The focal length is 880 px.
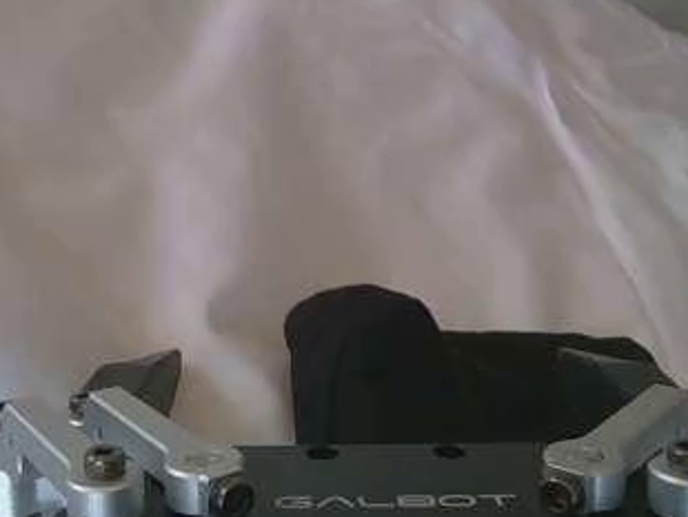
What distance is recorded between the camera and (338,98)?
38.5 centimetres

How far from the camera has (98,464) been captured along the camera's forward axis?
0.125 m

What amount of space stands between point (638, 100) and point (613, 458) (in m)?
0.635

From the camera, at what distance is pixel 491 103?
483mm

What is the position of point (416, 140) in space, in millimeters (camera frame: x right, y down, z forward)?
(33, -54, 396)

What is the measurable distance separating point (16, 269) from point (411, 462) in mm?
111

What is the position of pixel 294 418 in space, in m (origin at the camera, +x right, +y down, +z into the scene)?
(-0.012, 0.039, 0.220)

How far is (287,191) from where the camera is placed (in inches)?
12.00

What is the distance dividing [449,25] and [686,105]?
1.256ft

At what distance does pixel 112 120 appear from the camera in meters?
0.279

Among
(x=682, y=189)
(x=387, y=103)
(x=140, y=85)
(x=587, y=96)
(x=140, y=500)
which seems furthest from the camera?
(x=587, y=96)

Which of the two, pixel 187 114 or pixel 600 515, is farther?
pixel 187 114

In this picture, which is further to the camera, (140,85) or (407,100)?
(407,100)

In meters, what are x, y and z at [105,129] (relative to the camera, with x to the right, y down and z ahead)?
(-0.075, -0.041, 0.273)

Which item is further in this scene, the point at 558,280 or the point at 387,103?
the point at 387,103

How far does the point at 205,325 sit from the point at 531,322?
139 millimetres

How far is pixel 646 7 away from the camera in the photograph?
3310 mm

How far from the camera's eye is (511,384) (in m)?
0.274

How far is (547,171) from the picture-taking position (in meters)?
0.444

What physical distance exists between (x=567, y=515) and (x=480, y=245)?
22.9 centimetres

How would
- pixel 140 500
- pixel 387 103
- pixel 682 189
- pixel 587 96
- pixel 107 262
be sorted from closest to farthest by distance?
pixel 140 500 → pixel 107 262 → pixel 387 103 → pixel 682 189 → pixel 587 96

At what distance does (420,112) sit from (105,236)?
0.732 feet

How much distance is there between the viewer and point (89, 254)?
0.224m
